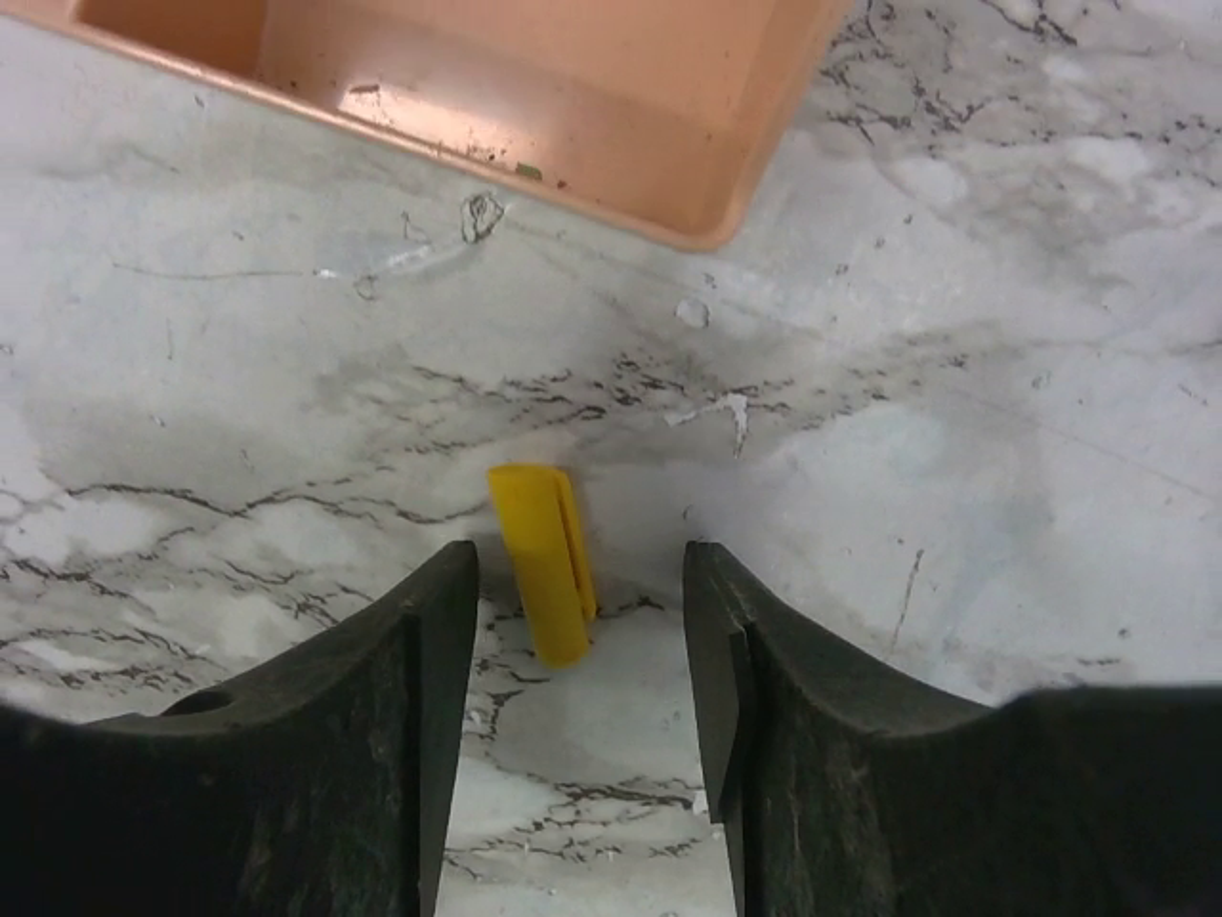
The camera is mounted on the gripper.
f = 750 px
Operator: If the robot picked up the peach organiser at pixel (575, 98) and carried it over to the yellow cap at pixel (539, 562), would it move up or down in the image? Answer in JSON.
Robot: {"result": "down"}
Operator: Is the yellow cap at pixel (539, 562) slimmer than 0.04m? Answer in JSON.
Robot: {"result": true}
